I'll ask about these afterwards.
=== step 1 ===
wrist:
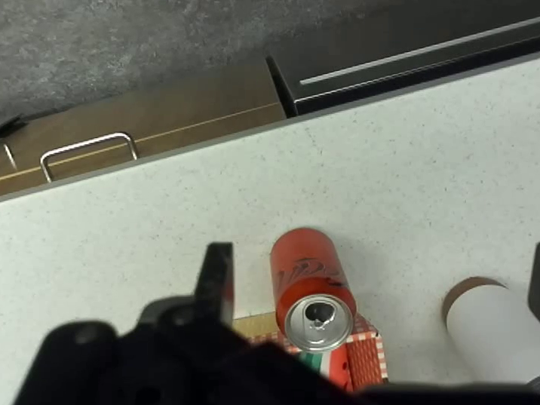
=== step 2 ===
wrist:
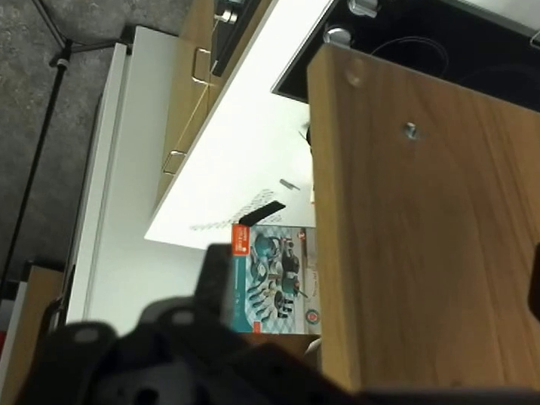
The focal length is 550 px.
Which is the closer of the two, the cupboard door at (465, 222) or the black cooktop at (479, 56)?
cupboard door
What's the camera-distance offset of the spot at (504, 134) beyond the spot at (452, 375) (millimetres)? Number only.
71
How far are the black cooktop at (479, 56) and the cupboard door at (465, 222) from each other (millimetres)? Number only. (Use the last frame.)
803
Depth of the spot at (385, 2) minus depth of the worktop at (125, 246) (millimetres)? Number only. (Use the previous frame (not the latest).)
781
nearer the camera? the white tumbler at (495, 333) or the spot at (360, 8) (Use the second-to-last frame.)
white tumbler at (495, 333)
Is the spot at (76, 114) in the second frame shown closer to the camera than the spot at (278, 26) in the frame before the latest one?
no
